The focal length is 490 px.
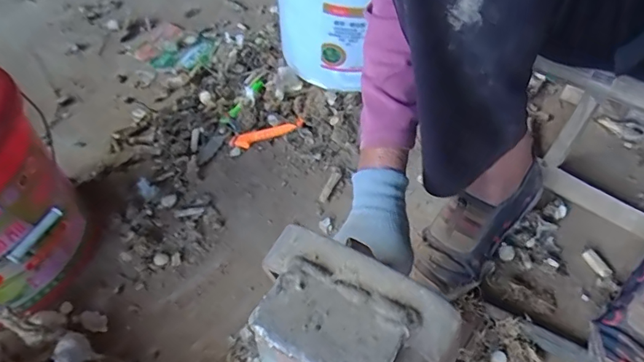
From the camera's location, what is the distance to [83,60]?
97.6 centimetres

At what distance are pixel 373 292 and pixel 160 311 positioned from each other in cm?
51.6

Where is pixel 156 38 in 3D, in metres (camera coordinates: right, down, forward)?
(-0.330, -0.283, 0.971)

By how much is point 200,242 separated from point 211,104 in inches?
9.90

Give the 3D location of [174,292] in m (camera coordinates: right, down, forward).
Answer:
(-0.187, 0.141, 0.617)

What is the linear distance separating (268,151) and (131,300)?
28.8cm

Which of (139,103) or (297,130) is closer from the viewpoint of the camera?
(297,130)

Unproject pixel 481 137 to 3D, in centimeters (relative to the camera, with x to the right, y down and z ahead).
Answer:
(14.4, -3.9, 44.0)

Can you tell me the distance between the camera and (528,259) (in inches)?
23.03

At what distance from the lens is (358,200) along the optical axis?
0.442 meters

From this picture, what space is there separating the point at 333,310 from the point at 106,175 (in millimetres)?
692

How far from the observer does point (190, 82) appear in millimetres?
859

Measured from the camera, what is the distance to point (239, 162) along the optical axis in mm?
744

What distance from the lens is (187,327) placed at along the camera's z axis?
58.6 cm

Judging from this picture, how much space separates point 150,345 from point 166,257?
4.63 inches

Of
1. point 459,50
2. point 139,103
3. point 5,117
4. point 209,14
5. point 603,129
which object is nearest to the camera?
point 459,50

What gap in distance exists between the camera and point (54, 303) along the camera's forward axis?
1.995ft

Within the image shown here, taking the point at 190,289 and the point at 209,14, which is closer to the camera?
the point at 190,289

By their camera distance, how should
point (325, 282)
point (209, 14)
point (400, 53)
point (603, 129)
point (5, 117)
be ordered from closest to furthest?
point (325, 282), point (400, 53), point (5, 117), point (603, 129), point (209, 14)

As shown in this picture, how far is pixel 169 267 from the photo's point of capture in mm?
639

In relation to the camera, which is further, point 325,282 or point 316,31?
point 316,31

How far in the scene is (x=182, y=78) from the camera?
85.8cm

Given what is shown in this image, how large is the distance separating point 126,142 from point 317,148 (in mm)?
316
